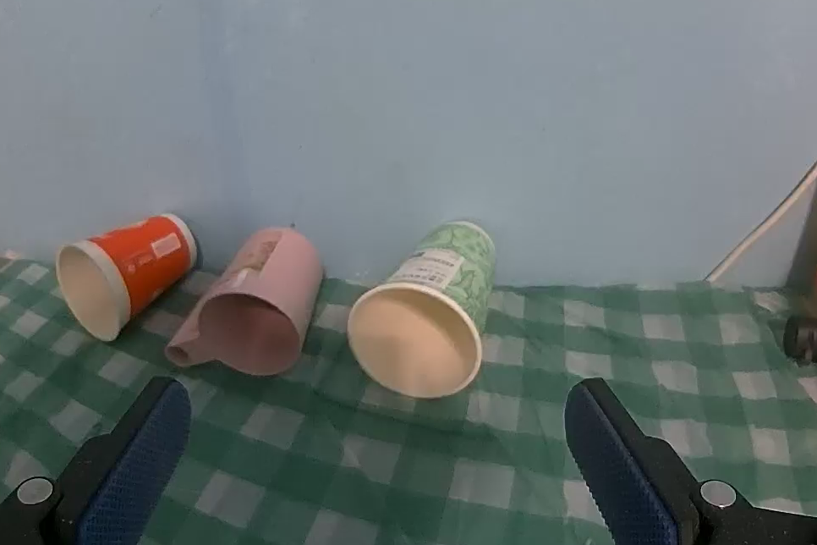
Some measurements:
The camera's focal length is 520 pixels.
[request] Given the location of the orange paper cup at pixel (111, 275), what camera-frame translation (left/right, up/down, forward/back) would bring the pink cup at pixel (252, 322) to it? Use centimeters.
[reply] 10.9 centimeters left, 3.4 centimeters up and 1.8 centimeters back
[request] Seen from the wrist camera, is moving the orange paper cup at pixel (111, 275) toward the green paper cup at pixel (416, 329) a move to the right or to the left?
[reply] right
[request] With fingers that open to 4.1 centimeters, is the pink cup at pixel (252, 322) too wide for the gripper to close around it? Return a boolean.
[reply] true
